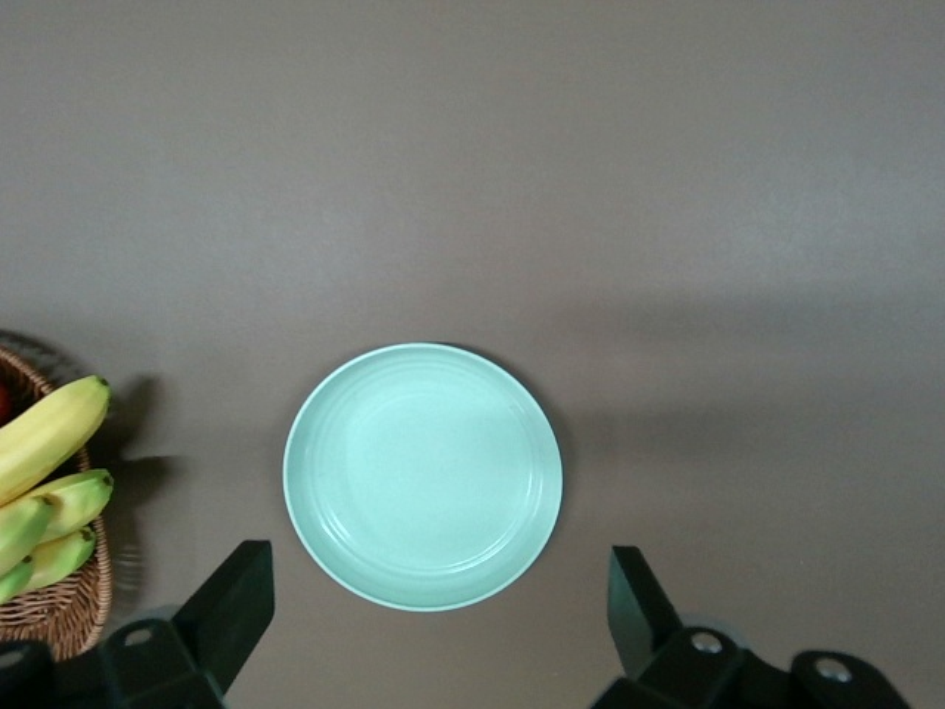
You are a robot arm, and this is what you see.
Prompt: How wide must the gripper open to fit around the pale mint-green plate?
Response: 0.199 metres.

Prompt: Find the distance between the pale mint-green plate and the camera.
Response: 0.428 metres.

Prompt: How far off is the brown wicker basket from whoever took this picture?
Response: 0.443 metres.

